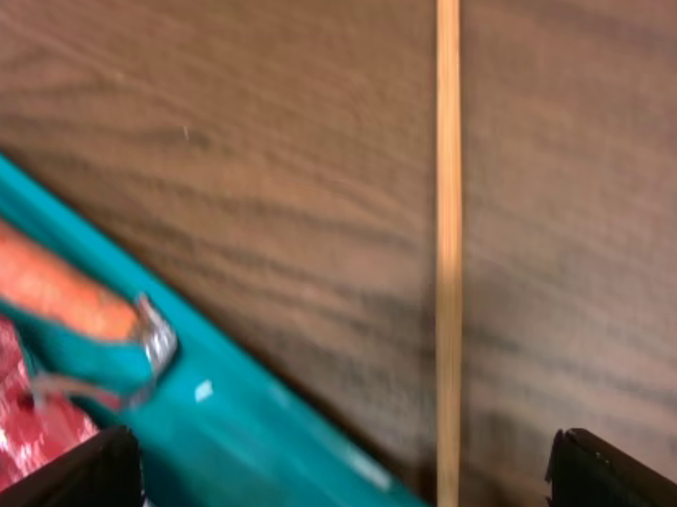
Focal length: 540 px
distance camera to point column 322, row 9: 19 cm
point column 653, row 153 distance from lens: 15 cm
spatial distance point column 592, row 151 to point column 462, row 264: 5 cm
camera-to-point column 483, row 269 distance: 15 cm
